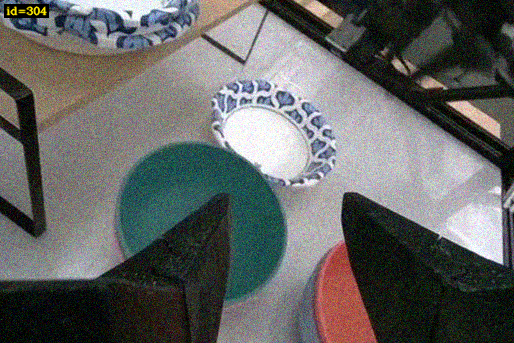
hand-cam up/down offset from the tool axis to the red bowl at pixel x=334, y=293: down: 7.5in
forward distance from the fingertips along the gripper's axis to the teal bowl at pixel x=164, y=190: 7.9in
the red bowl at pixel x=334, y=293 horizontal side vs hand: right
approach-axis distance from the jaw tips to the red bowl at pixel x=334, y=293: 6.8in
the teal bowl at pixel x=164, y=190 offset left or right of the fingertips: left: 3.7in
